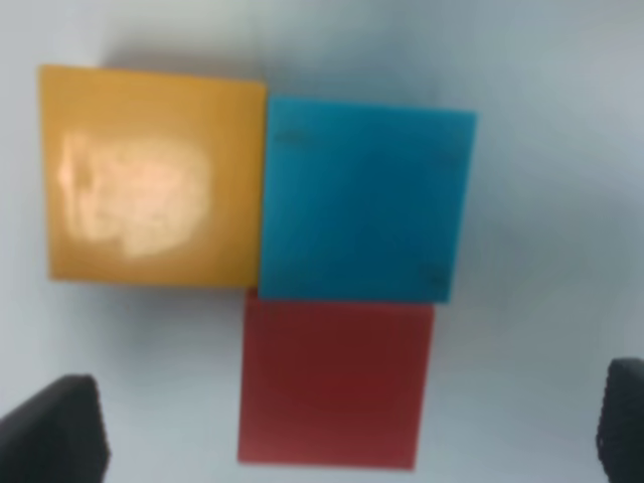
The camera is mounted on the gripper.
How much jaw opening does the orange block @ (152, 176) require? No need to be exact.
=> 0.04 m
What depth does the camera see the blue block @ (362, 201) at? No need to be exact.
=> 0.12 m
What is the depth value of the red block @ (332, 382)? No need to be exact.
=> 0.14 m
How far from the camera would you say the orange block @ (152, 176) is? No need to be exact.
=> 0.12 m
